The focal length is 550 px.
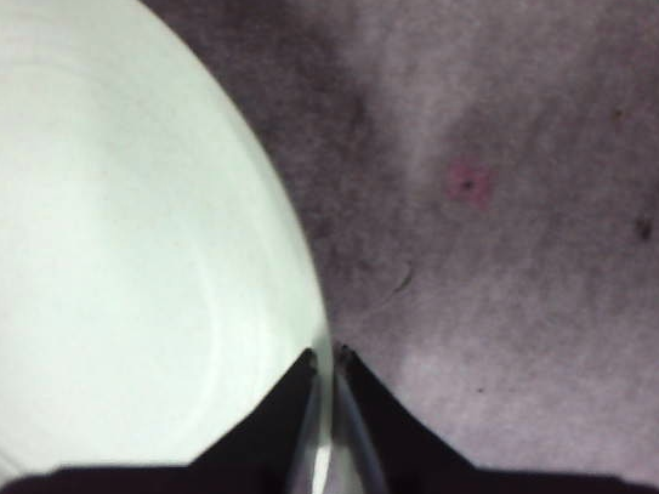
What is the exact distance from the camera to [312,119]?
0.136m

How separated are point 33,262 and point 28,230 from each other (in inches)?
0.41

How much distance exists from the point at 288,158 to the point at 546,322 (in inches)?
2.98

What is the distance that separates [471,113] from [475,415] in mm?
78

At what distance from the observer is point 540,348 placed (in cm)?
13.4

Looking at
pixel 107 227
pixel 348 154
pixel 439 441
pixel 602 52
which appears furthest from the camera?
pixel 107 227

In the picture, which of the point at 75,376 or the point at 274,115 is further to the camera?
the point at 75,376

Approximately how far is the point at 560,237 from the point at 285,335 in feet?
0.242

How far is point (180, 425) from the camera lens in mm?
170

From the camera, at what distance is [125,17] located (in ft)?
0.458

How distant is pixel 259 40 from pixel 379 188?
0.046 meters

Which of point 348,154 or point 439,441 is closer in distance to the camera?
point 439,441

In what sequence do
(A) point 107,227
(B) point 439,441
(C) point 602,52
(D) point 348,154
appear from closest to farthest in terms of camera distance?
1. (B) point 439,441
2. (C) point 602,52
3. (D) point 348,154
4. (A) point 107,227

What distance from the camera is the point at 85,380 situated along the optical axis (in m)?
0.176

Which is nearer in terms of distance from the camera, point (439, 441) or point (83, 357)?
point (439, 441)

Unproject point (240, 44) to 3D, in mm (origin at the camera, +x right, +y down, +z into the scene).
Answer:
(-22, -50, 137)

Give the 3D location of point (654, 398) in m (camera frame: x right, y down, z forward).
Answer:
(0.077, 0.036, 0.128)

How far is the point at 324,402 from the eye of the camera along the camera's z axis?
0.116 meters

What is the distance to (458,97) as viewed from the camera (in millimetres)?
124

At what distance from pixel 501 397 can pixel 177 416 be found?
9.7 cm

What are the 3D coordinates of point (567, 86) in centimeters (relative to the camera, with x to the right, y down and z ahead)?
(5.0, -3.4, 11.7)

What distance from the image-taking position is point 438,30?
121 millimetres

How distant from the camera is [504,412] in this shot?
14.1 centimetres
